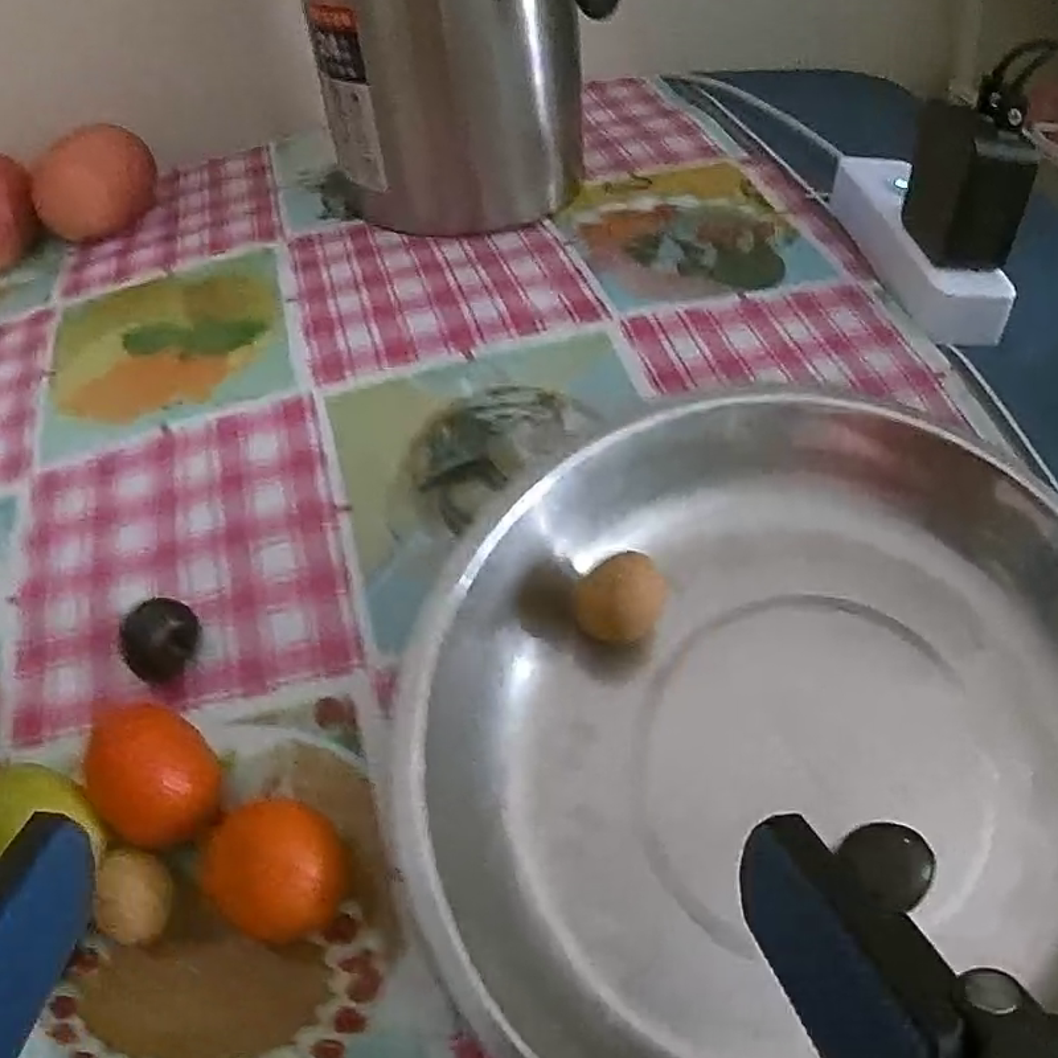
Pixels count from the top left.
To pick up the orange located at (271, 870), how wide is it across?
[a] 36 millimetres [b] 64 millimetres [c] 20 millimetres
a
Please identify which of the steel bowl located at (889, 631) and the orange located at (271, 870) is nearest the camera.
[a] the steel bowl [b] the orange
b
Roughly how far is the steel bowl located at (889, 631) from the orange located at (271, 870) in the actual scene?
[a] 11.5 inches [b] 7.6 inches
b
